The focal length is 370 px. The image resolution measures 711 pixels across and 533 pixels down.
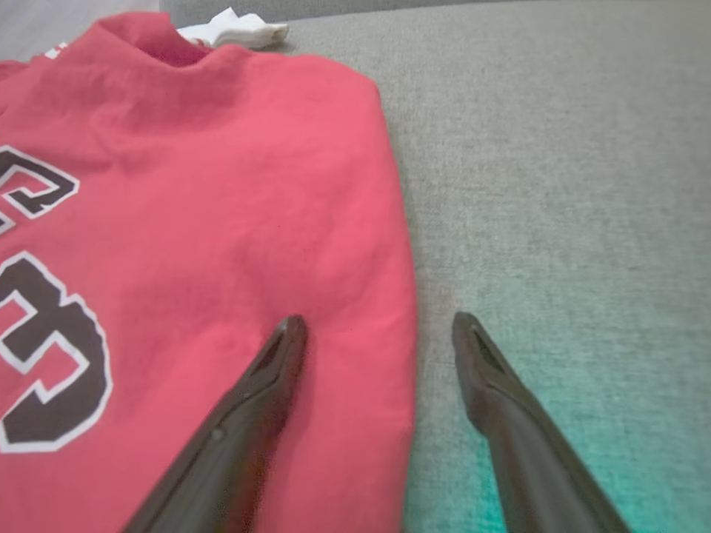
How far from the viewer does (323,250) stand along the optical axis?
0.355ft

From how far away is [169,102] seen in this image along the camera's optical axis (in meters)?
0.142

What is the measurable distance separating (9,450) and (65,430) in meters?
0.018

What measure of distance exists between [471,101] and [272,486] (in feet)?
0.503

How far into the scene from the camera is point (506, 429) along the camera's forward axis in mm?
69

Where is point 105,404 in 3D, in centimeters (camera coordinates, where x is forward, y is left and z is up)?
(9.8, 6.8, -3.7)

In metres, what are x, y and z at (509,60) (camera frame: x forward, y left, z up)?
(0.168, -0.069, 0.093)

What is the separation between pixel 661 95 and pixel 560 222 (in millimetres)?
83

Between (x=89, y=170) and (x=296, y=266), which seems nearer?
(x=296, y=266)

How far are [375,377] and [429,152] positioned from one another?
89mm

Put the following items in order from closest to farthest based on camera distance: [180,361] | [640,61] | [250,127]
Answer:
1. [180,361]
2. [250,127]
3. [640,61]

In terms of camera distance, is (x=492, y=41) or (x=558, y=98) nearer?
(x=558, y=98)

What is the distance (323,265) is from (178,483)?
2.48 inches

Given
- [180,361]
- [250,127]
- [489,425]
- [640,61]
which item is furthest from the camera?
[640,61]

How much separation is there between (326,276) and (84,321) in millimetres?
76

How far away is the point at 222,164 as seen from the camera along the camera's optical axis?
4.94 inches

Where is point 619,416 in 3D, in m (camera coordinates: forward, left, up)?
(0.085, -0.067, -0.038)

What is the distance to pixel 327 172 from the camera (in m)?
0.118

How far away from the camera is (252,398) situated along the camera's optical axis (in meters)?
0.079

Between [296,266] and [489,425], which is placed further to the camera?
[296,266]

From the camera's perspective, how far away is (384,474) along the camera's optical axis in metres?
0.079

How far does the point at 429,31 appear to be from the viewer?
0.631ft

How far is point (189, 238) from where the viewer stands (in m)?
0.114
